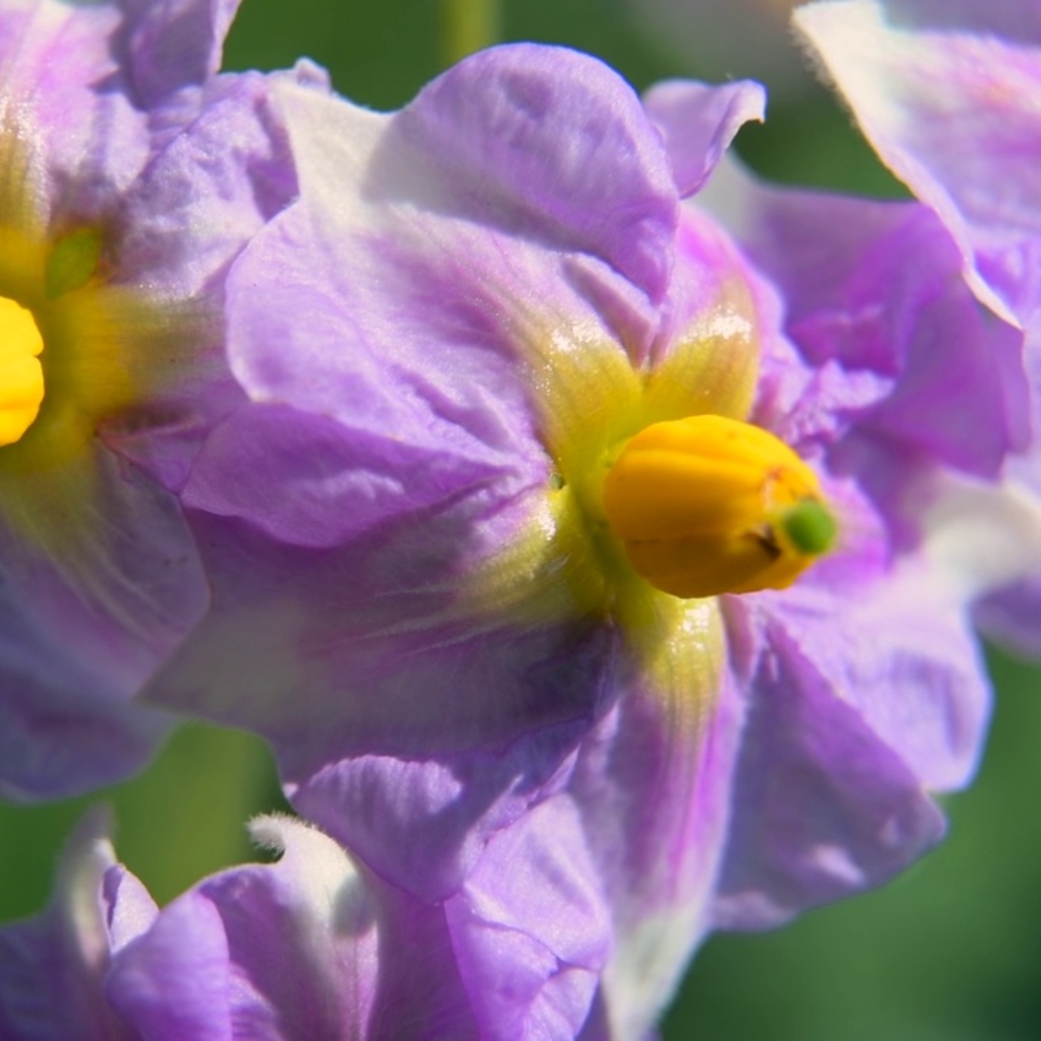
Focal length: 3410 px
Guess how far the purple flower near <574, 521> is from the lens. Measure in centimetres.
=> 9.9
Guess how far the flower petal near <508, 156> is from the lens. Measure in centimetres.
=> 9.6
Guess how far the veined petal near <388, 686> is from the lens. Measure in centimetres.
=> 9.6
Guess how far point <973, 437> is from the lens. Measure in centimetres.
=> 10.6
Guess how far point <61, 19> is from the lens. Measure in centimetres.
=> 10.1
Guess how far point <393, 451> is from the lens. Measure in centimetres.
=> 9.4
